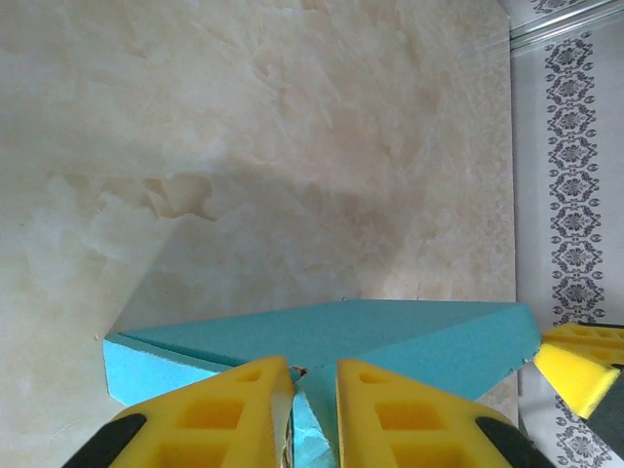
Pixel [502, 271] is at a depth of 58 cm.
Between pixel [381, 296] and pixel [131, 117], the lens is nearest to pixel [131, 117].
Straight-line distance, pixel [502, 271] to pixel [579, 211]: 19 cm.
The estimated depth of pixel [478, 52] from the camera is 55 cm.
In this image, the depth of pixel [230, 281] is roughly 23 cm.
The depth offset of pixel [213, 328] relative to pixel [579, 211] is -45 cm.
